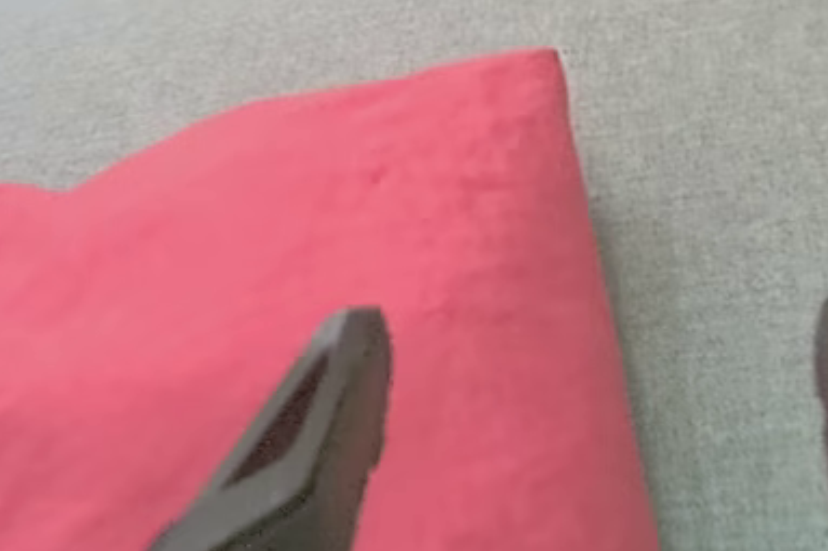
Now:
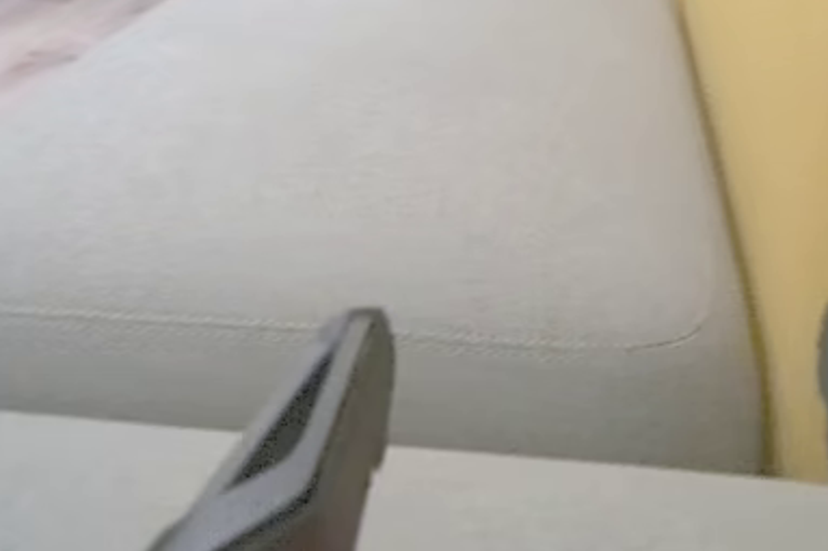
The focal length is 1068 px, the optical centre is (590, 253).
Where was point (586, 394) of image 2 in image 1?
out of view
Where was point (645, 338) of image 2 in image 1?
out of view
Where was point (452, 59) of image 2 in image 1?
out of view
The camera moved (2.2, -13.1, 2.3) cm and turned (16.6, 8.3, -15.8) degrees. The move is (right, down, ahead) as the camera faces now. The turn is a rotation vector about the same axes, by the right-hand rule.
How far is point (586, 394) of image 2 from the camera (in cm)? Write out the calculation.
In image 1: out of view, so can't triangulate
Depth by eye: about 56.7 cm
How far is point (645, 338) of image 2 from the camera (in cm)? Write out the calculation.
In image 1: out of view, so can't triangulate
Depth by eye: about 58.5 cm
